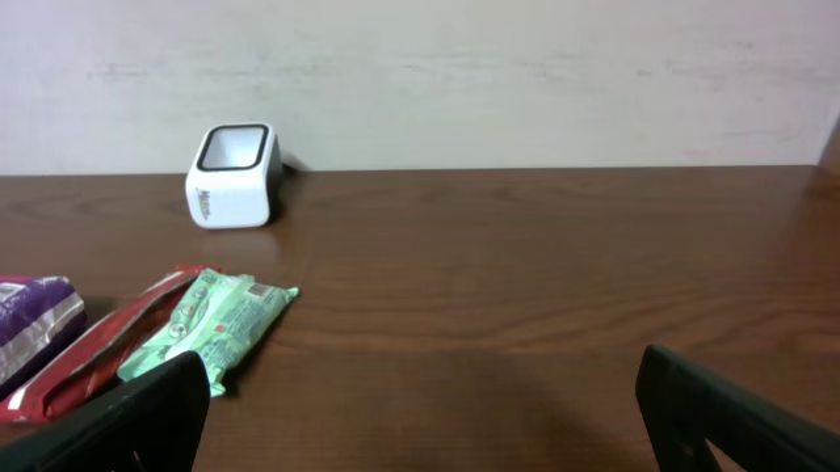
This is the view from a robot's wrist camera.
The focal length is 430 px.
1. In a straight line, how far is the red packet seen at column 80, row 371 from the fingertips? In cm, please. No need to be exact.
28 centimetres
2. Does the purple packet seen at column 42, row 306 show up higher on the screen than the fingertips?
yes
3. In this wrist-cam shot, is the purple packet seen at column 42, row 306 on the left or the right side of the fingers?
left
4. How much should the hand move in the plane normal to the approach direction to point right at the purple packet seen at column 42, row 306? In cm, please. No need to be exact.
28 centimetres to the left / 11 centimetres down
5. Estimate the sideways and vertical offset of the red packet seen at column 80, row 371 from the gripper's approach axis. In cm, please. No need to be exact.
22 centimetres to the left / 12 centimetres down
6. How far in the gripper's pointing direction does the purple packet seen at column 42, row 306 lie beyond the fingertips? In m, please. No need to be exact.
0.19 metres
